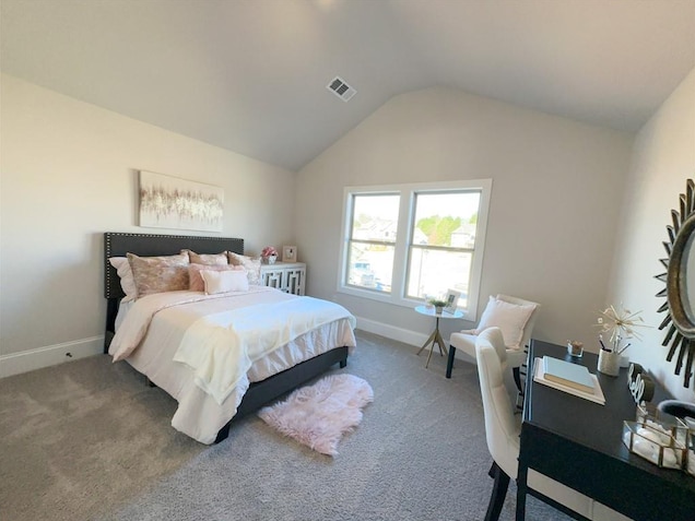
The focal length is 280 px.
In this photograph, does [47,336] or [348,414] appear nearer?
[348,414]

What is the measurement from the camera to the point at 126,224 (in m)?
3.02

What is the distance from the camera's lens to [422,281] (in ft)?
12.5

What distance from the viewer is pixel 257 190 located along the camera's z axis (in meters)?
4.31

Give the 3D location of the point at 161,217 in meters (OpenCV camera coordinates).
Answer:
(-2.13, -0.49, 3.23)

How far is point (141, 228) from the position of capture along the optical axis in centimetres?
312

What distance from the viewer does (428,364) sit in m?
3.18

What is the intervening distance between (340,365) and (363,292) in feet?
4.63

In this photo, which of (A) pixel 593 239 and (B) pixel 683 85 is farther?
(A) pixel 593 239

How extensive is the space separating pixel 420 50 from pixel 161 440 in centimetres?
383

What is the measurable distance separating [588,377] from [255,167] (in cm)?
433

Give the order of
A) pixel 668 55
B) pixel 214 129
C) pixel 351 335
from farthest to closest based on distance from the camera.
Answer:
pixel 214 129
pixel 351 335
pixel 668 55

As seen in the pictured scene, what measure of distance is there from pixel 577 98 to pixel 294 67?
2.58m

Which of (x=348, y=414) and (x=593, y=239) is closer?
(x=348, y=414)

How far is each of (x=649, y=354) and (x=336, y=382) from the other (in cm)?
217

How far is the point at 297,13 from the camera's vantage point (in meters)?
2.41

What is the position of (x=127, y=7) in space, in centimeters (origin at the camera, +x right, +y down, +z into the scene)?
(-160, -184, 205)

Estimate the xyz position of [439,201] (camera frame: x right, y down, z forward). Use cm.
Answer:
(119, -76, 361)

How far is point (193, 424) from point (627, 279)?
324 centimetres

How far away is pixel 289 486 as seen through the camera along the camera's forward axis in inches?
61.4

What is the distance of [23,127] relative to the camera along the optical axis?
2.35 m

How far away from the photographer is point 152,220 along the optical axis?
10.4 feet

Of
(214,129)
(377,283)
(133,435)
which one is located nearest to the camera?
(133,435)
